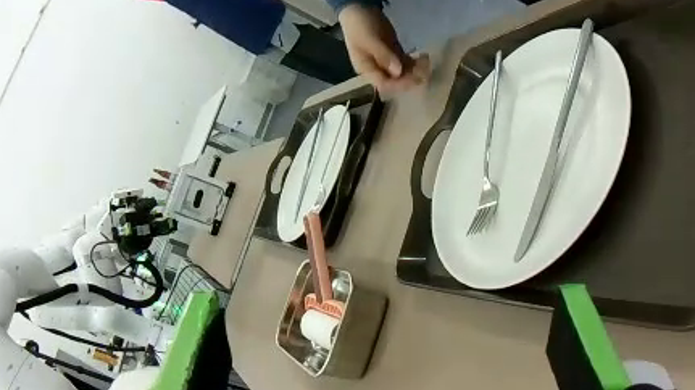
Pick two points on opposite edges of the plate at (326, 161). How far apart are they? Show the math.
True span ≈ 26.0 cm
Edge pixels: (280, 238), (346, 106)
Span in the image = sqrt((346 - 280)^2 + (238 - 106)^2) = 148 px
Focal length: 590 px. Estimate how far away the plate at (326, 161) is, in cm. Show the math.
Depth = focal length * true span / span in the image = 590 * 26.0 / 148 = 103.6 cm
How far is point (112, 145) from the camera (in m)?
4.728
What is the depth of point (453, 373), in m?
0.513
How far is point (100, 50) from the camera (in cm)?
462.3
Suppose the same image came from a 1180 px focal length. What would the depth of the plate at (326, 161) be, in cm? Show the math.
Depth = focal length * true span / span in the image = 1180 * 26.0 / 148 = 207.3 cm
